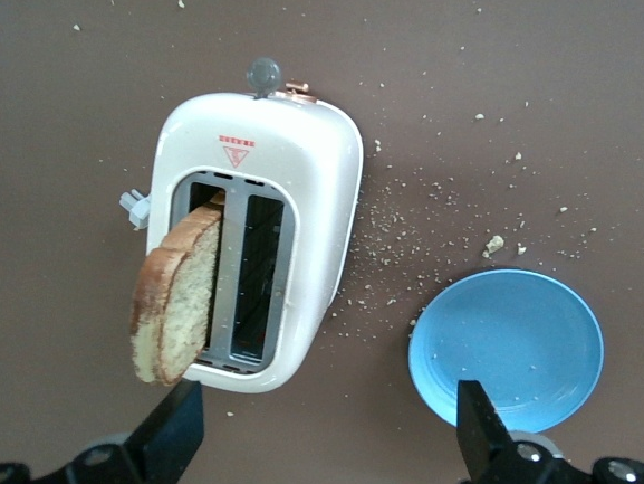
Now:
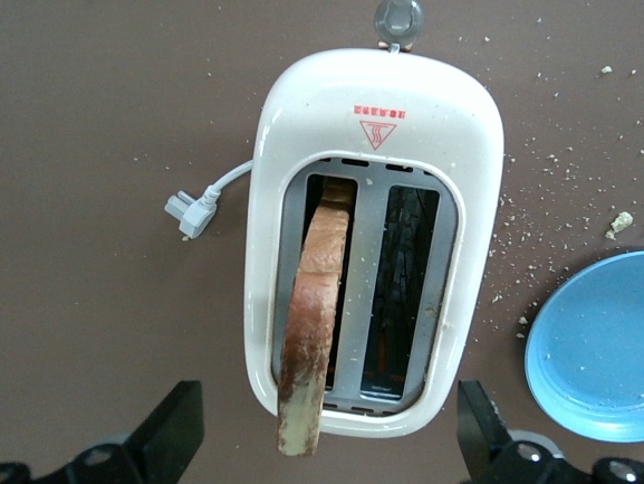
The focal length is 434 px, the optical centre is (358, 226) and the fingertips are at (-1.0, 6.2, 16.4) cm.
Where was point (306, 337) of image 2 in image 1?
[148, 290]
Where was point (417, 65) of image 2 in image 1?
[269, 109]
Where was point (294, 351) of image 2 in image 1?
[140, 299]
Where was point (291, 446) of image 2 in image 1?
[144, 372]
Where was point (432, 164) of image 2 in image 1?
[275, 181]
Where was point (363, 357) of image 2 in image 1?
[232, 325]
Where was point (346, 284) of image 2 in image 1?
[219, 266]
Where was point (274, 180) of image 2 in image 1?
[164, 184]
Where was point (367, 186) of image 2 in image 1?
[232, 193]
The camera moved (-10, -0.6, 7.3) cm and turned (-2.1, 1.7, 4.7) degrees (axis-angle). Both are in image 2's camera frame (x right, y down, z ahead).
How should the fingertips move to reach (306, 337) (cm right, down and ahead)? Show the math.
Match in image 1: (148, 290)
Lens distortion: small
Corrected for the turn = (148, 290) rotated by (2.1, -1.7, -4.7) degrees = (138, 292)
Parallax in x = 138 - 306 = -168 px
Pixels from centre = 138 - 358 = -220 px
Depth = (focal length * move right - pixels from centre * move ahead) / parallax = (434 * (-10) - (-220) * 7.3) / (-168) = (-4340 - (-1606)) / (-168) = -2734 / (-168) = 16.3 cm
Right of the camera = (x - centre x) * depth / focal length = (306 - 358) * 16.3 / 434 = -2.0 cm
Down from the camera = (y - centre y) * depth / focal length = (337 - 226) * 16.3 / 434 = 4.2 cm
Offset = (right, down, depth) - fingertips = (-2.0, 4.2, 16.3) - (-1.0, 6.2, 16.4) = (-1.0, -2.0, -0.1) cm
Between the fingers? no
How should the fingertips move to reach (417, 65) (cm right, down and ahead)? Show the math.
Match in image 1: (269, 109)
Lens distortion: small
Corrected for the turn = (269, 109) rotated by (2.1, -1.7, -4.7) degrees = (244, 99)
Parallax in x = 244 - 417 = -173 px
Pixels from centre = 244 - 358 = -114 px
Depth = (focal length * move right - pixels from centre * move ahead) / parallax = (434 * (-10) - (-114) * 7.3) / (-173) = (-4340 - (-832.2)) / (-173) = -3507.8 / (-173) = 20.3 cm
Right of the camera = (x - centre x) * depth / focal length = (417 - 358) * 20.3 / 434 = 2.8 cm
Down from the camera = (y - centre y) * depth / focal length = (65 - 226) * 20.3 / 434 = -7.5 cm
Offset = (right, down, depth) - fingertips = (2.8, -7.5, 20.3) - (-1.0, 6.2, 16.4) = (3.8, -13.7, 3.9) cm
Between the fingers? no
